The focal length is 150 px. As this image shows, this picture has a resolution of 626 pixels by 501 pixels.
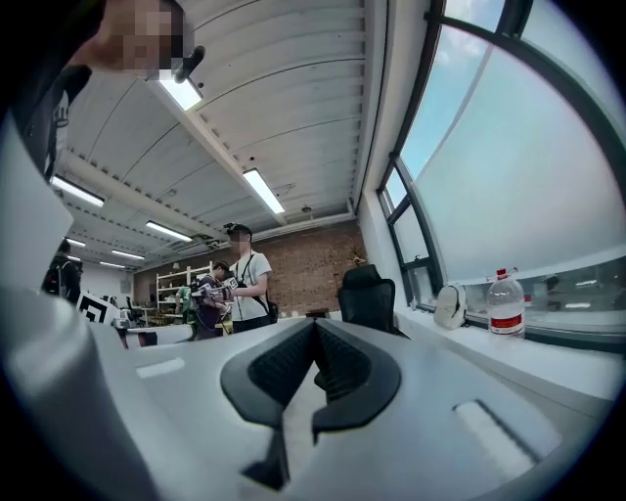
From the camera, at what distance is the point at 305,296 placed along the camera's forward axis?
3.387m

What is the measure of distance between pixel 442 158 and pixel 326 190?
2.140 meters

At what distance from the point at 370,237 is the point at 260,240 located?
109.68 inches

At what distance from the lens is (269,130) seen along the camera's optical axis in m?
1.434

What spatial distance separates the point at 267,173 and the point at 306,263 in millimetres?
2184

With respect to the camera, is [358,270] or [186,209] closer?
[358,270]

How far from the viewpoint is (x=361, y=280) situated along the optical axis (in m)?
1.147

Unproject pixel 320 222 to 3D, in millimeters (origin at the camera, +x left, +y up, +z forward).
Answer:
(-88, 556, 3417)

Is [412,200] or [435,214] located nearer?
[435,214]

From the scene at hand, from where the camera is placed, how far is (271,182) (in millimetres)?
2335

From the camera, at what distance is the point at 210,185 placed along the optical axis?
6.597ft

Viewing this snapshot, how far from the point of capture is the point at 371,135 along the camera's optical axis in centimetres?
151.5

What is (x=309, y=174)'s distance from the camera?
2.335m

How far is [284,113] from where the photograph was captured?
127.4 cm

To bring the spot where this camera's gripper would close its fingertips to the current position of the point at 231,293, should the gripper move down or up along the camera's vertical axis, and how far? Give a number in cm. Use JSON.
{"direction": "down", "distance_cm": 26.1}

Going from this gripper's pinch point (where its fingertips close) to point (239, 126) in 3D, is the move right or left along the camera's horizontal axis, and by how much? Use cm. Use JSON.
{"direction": "left", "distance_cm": 87.0}

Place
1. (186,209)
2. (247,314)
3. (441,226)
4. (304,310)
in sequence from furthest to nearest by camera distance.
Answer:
(304,310), (186,209), (441,226), (247,314)

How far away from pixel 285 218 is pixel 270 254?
1016 millimetres

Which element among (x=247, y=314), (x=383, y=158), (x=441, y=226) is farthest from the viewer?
(x=383, y=158)

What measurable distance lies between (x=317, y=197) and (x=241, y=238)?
7.089 ft

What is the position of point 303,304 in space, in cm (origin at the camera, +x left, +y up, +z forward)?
(30.6, -139.3, 335.0)

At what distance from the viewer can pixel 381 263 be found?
7.846ft

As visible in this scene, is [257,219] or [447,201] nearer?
[447,201]

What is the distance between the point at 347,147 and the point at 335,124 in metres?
0.438

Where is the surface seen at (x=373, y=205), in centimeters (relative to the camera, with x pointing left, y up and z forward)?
(-102.5, 73.1, 252.3)

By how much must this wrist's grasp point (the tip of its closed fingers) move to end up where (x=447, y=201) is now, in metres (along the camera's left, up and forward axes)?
(-1.210, 0.469, 0.951)

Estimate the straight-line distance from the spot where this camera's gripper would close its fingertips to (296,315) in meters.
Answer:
3.619
